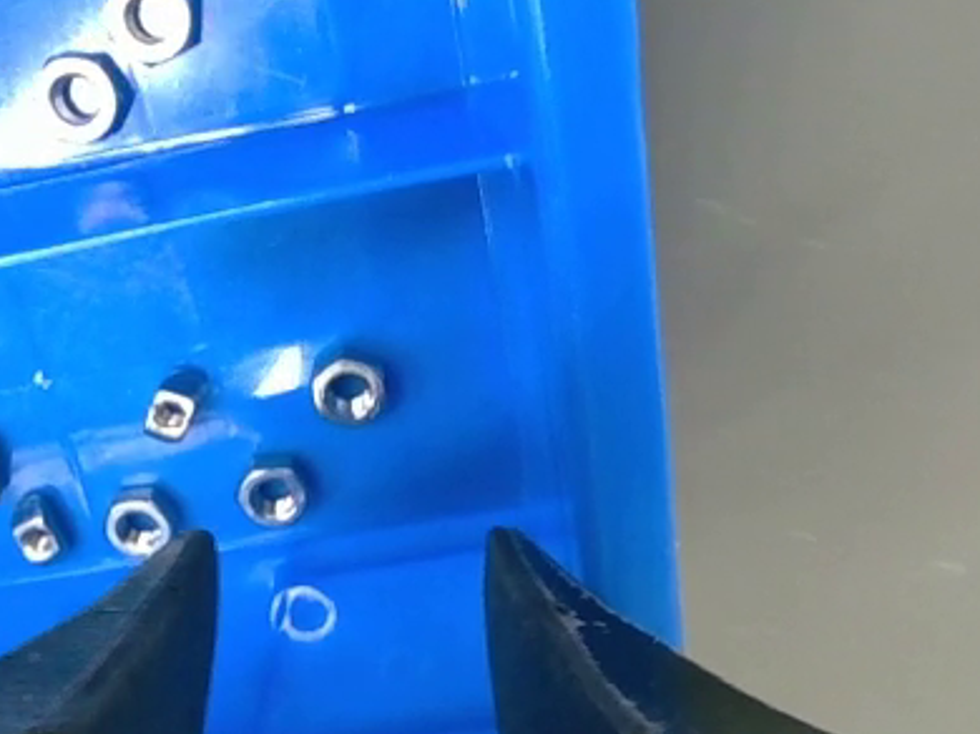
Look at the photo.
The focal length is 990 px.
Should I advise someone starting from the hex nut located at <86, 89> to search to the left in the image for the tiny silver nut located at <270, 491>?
No
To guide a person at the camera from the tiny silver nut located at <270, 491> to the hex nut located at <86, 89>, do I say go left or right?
Left
